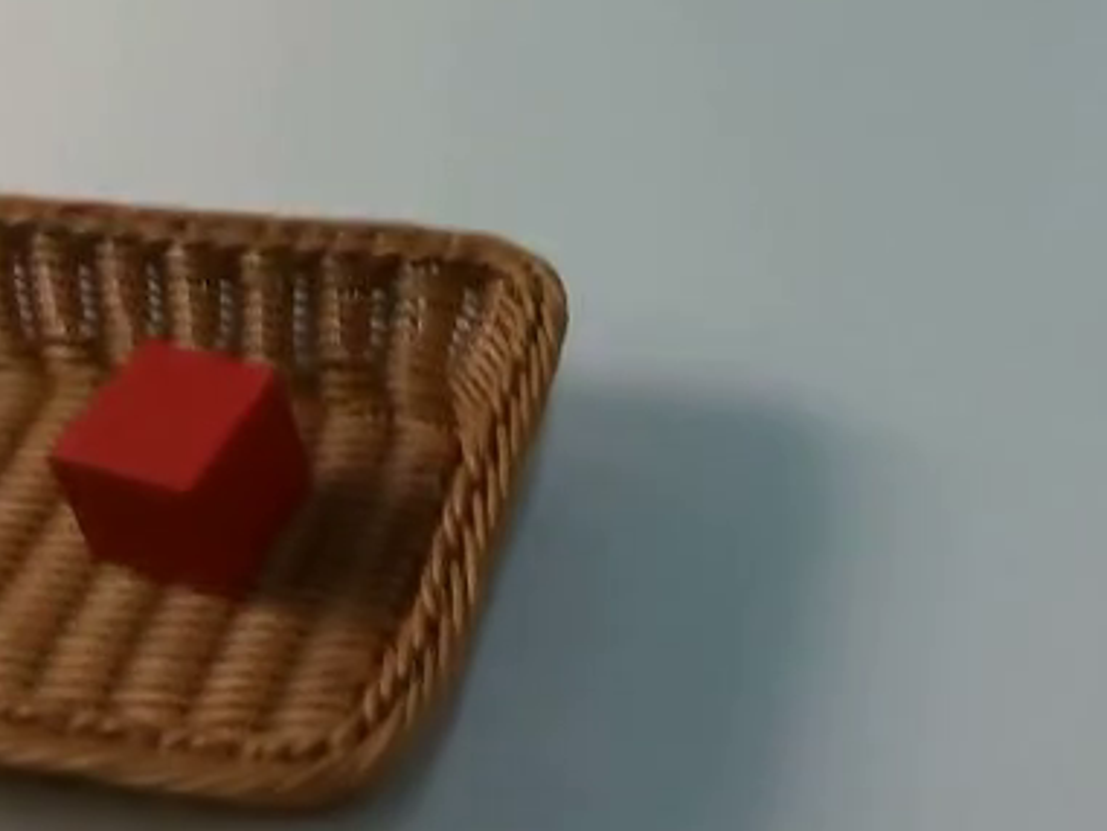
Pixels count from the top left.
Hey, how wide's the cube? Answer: ~7.3 centimeters
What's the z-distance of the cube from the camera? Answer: ~50.4 centimeters
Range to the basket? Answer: ~50.1 centimeters
